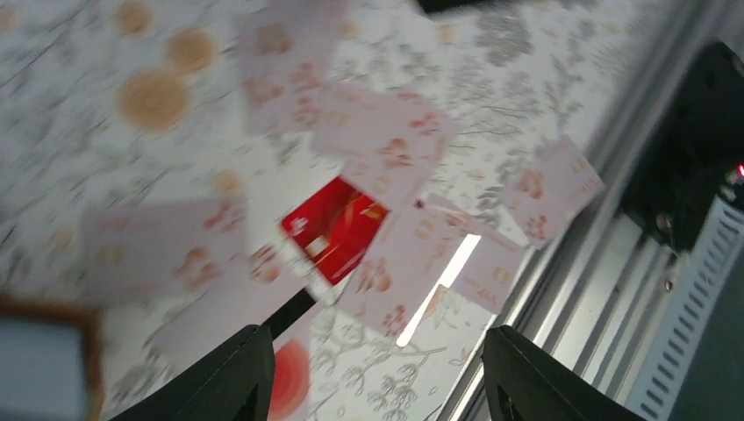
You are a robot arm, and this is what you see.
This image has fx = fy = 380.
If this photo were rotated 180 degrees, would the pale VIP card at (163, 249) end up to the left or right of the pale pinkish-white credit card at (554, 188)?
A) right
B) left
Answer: A
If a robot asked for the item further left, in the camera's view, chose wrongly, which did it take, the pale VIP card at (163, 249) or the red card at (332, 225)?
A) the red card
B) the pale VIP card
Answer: A
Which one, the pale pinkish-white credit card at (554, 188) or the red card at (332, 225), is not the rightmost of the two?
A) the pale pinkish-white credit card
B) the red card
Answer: B
